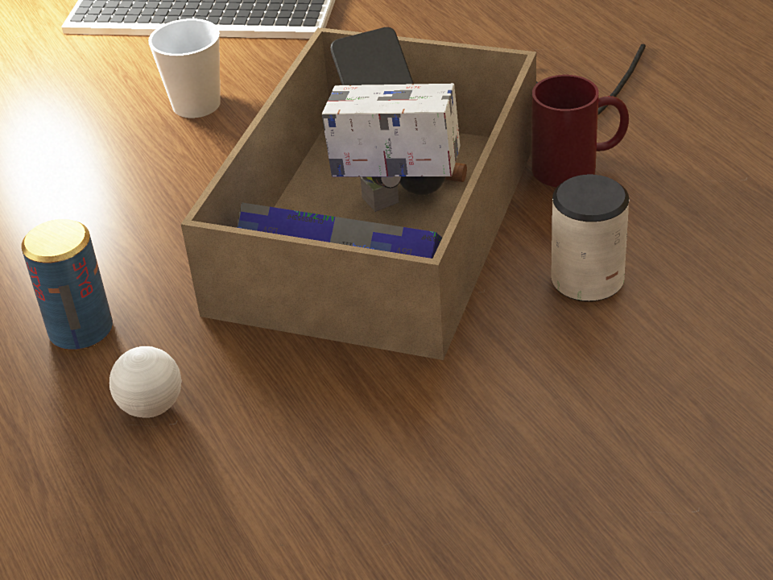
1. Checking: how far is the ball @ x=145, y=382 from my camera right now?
~4.1 ft
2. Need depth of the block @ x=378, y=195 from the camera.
~4.9 ft
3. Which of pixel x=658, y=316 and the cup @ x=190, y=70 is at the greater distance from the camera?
the cup @ x=190, y=70
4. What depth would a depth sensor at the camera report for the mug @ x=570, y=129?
~4.9 ft
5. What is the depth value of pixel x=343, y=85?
~4.7 ft
